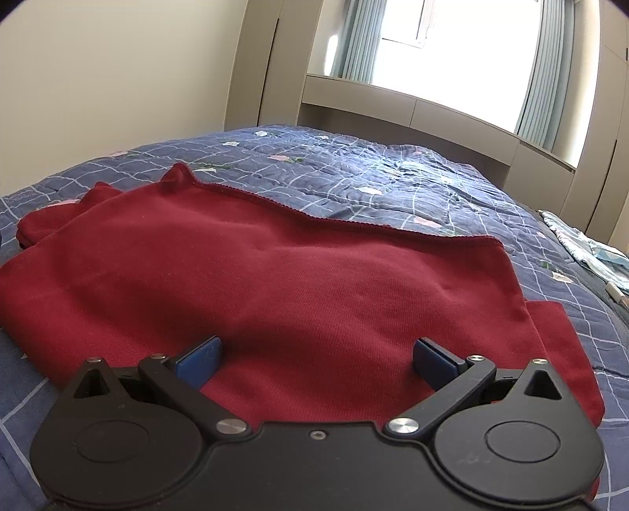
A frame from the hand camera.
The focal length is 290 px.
What's the straight distance from the red garment at 275,283 over to the spot at pixel 113,82?
About 144.0 centimeters, straight-line.
Where along the depth axis is the red garment at 275,283, counting from the camera?
18.7 centimeters, roughly.
distance from camera to the spot at pixel 271,34?
145.2 centimeters or so.
Tell me if the spot at pixel 320,228 is farther away than the spot at pixel 113,82.
no
So how far away from us is the spot at pixel 100,283 in this picture?
Around 15.4 centimeters.
Depth reading at the spot at pixel 395,194?
Roughly 51.6 centimeters.
Tell me how far into the scene the spot at pixel 378,372 sits, measured from the camera.
About 13.9 centimeters from the camera.
Give me the depth of the spot at pixel 391,97.
It's about 149.4 centimeters away.
